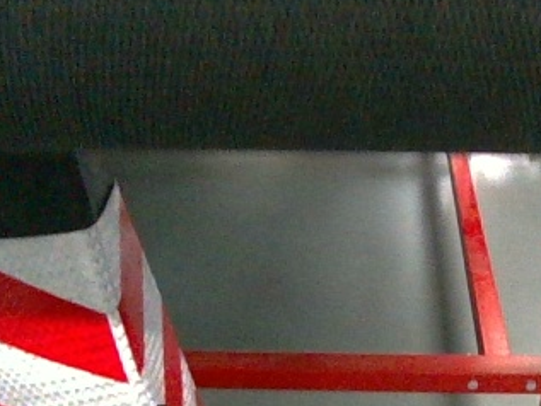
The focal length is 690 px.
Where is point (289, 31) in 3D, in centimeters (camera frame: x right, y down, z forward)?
(0.4, -3.1, 12.7)

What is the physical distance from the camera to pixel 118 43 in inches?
5.25

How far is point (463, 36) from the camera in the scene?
122 mm

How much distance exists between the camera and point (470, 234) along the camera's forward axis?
123.4 cm

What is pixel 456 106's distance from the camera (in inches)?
5.12

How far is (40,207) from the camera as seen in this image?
0.540m

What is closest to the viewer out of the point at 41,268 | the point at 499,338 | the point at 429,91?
the point at 429,91

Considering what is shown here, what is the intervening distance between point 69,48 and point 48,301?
460 mm

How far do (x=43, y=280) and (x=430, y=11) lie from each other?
490 millimetres

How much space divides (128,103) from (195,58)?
0.018 meters

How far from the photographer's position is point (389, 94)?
13.0 centimetres

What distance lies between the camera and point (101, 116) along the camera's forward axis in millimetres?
144

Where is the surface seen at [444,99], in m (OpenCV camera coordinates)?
(0.033, -0.020, 0.129)

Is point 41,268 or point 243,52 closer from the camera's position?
point 243,52

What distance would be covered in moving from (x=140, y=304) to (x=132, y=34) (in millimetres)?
526

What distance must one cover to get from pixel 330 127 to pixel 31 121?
60 mm

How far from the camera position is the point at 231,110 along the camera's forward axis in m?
0.139

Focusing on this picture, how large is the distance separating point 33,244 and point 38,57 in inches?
17.15

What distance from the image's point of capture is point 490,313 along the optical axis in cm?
102.4

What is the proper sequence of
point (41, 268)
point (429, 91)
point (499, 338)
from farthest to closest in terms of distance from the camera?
point (499, 338) > point (41, 268) > point (429, 91)

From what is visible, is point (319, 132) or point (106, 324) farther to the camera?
point (106, 324)

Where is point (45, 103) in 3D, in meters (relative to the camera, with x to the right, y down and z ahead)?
(-0.043, -0.019, 0.144)
